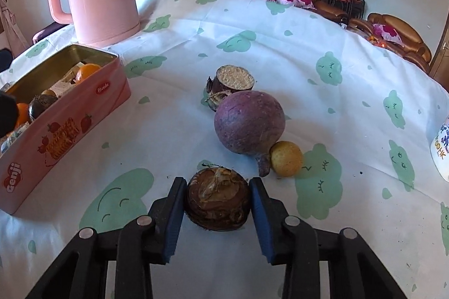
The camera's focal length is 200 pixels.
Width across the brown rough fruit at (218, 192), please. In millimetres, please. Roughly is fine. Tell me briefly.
The brown rough fruit at (218, 192): about 35 mm.
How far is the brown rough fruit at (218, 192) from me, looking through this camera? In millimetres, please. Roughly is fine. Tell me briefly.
Estimated at 101 mm.
